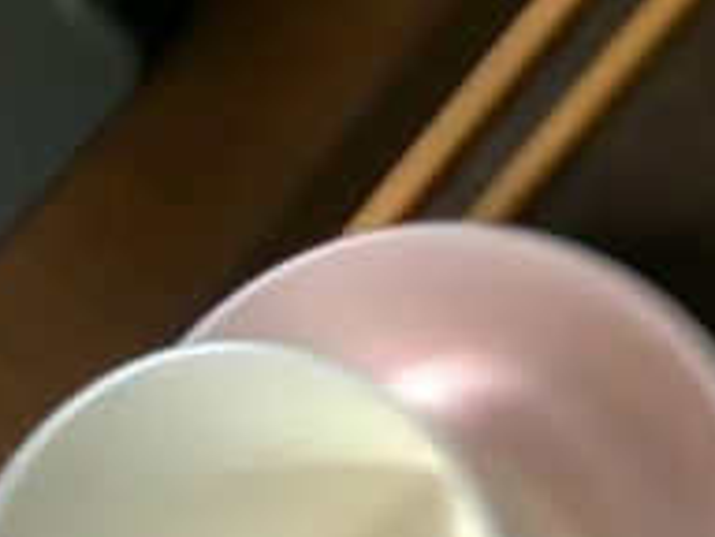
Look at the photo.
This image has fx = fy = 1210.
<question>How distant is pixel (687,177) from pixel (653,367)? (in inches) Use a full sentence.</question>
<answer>From pixel (653,367) to pixel (687,177) it is 2.2 in.</answer>
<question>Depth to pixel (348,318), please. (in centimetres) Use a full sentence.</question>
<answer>The camera sees pixel (348,318) at a depth of 20.7 cm.</answer>
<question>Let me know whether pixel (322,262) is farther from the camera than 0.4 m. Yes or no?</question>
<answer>No</answer>
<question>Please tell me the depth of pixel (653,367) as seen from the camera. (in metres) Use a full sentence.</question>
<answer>From the viewpoint of this photo, pixel (653,367) is 0.190 m away.</answer>
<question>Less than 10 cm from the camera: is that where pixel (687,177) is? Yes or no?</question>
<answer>No</answer>
